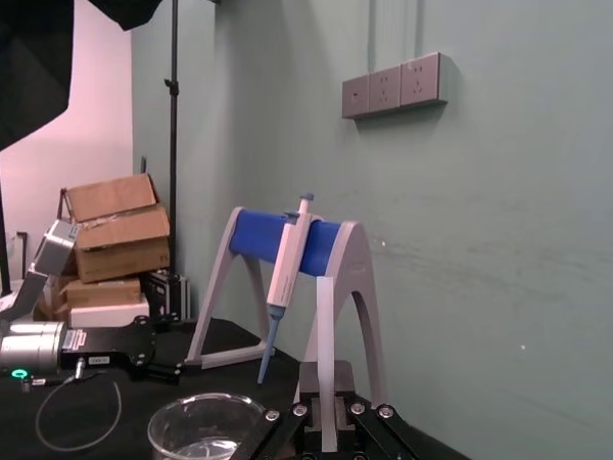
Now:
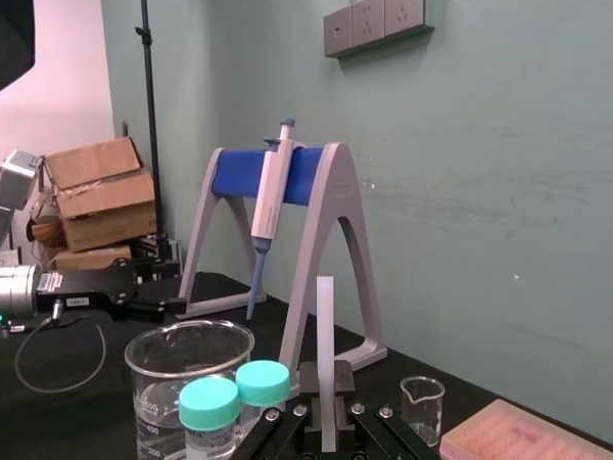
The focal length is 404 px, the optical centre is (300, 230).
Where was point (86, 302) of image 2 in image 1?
[106, 360]
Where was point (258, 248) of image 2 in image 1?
[273, 315]
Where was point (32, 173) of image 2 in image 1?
[72, 245]
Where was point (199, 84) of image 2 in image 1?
[219, 130]
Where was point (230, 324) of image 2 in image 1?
[247, 400]
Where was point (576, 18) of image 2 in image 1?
[580, 108]
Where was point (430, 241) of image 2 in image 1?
[438, 303]
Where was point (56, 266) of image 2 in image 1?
[67, 297]
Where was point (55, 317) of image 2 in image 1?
[78, 376]
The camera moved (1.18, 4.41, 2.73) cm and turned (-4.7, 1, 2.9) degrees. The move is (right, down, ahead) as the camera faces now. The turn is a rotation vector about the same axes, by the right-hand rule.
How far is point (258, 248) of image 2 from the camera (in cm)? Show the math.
In image 1: (273, 315)
Lens distortion: small
Corrected for the turn = (273, 315) rotated by (4.7, -1, -2.9) degrees = (270, 282)
Disparity in y = 282 − 248 = 34 px
Pixels from centre = 282 − 230 = 52 px
Depth = (focal length × move down − pixels from centre × move ahead) ÷ disparity = (404 × 4.41 − 52 × 2.73) ÷ 34 = (1781.64 − 141.96) ÷ 34 = 1639.68 ÷ 34 = 48.2 cm
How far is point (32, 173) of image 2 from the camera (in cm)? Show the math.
In image 1: (72, 245)
Lens distortion: small
Corrected for the turn = (72, 245) rotated by (4.7, -1, -2.9) degrees = (63, 224)
Disparity in y = 224 − 173 = 51 px
Pixels from centre = 224 − 230 = -6 px
Depth = (focal length × move down − pixels from centre × move ahead) ÷ disparity = (404 × 4.41 − (-6) × 2.73) ÷ 51 = (1781.64 − (-16.38)) ÷ 51 = 1798.02 ÷ 51 = 35.3 cm
